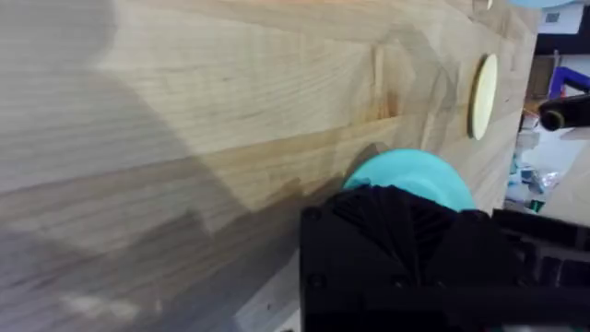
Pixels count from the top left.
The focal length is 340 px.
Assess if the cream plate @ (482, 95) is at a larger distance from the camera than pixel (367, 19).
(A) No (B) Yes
(B)
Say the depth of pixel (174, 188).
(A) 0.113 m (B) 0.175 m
(A)
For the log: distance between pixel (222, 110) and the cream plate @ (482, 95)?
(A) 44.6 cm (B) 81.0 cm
(A)
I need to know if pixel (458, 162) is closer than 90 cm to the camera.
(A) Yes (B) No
(A)
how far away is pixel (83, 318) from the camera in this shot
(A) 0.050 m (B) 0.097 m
(B)
